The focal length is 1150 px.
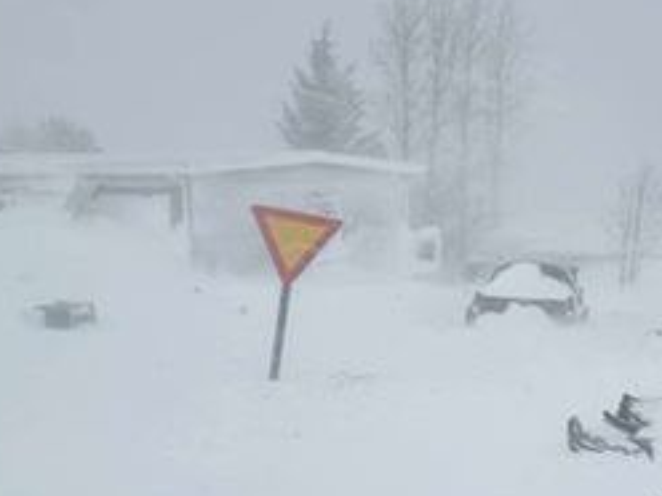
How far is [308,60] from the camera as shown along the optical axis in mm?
54507

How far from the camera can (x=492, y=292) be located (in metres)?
20.4

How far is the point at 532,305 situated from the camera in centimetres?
2008

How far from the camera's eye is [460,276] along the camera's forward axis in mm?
43607

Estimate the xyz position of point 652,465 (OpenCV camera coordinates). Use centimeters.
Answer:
(204, 140, 716)

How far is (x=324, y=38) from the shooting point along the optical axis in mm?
54131

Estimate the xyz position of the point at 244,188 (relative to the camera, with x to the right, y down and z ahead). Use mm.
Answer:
(-2187, -1566, 30929)

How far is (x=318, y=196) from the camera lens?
3243 cm

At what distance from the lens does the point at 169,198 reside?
31566 mm

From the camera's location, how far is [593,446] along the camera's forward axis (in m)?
7.64

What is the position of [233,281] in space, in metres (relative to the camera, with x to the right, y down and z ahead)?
(-2.27, 0.80, 28.59)

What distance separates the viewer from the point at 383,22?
5286 cm
